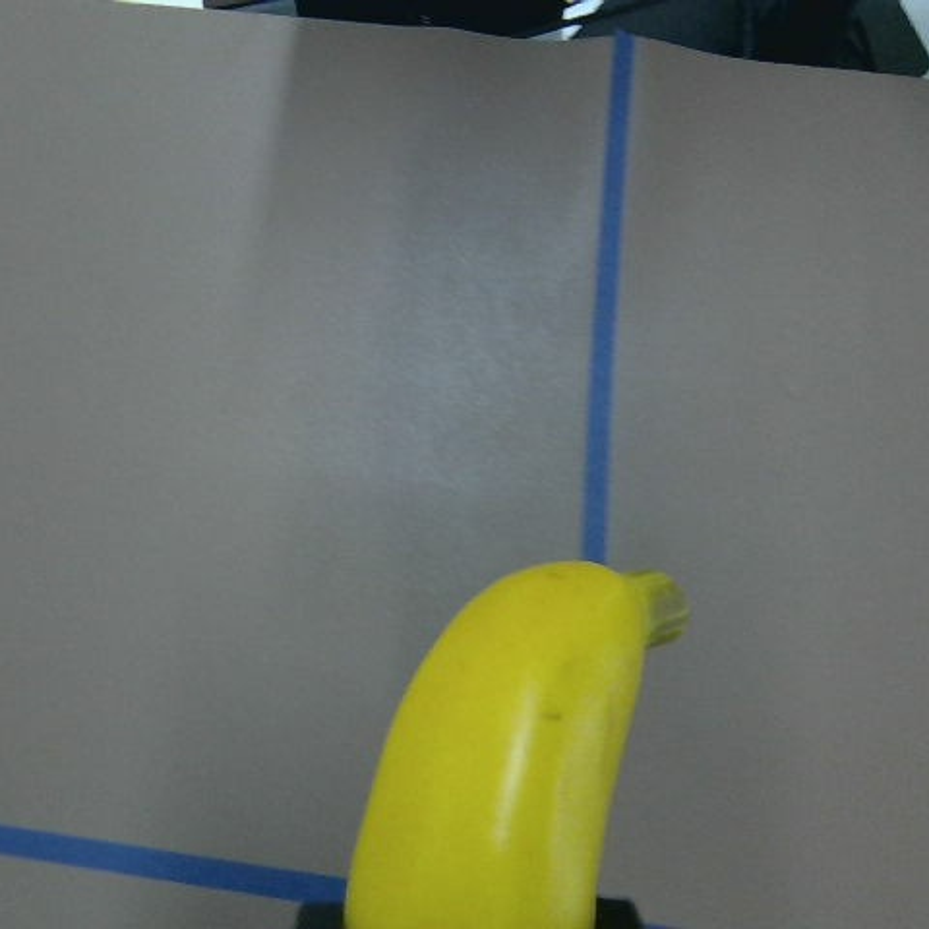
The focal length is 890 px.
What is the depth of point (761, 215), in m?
0.411
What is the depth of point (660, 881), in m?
0.323
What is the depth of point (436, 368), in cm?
39.7
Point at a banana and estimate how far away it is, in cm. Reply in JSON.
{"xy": [484, 827], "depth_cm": 12.8}
